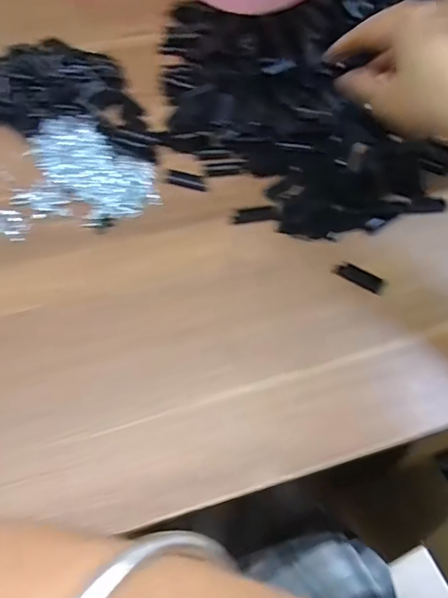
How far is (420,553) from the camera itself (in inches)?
21.08

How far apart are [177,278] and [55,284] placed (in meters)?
0.086

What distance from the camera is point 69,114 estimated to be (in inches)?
15.63

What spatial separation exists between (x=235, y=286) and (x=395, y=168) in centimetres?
17.1

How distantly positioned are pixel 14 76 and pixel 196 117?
0.158 meters

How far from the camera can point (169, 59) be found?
43.8 cm

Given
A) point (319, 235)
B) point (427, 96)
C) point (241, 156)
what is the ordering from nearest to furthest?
point (427, 96) < point (319, 235) < point (241, 156)

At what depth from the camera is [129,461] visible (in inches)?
11.37

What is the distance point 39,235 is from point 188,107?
0.172 m

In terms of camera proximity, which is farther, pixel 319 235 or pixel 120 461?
pixel 319 235

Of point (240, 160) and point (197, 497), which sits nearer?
point (197, 497)

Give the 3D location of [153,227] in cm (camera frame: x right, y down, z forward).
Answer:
(-5.4, -5.4, 35.7)

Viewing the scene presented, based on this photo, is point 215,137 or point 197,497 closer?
point 197,497

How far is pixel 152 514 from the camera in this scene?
0.266m

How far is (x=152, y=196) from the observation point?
36.4 cm

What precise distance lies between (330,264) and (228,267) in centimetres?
7.4

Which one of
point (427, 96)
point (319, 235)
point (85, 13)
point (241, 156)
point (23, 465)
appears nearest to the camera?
point (427, 96)

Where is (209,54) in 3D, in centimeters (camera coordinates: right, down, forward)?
(-1.4, -22.8, 43.4)

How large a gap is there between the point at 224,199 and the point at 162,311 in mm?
103

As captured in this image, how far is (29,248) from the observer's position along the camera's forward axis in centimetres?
34.1

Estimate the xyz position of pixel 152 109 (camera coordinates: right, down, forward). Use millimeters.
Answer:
(-63, -167, 410)

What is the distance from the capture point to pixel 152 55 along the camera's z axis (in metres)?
0.442

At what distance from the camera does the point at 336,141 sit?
1.304ft
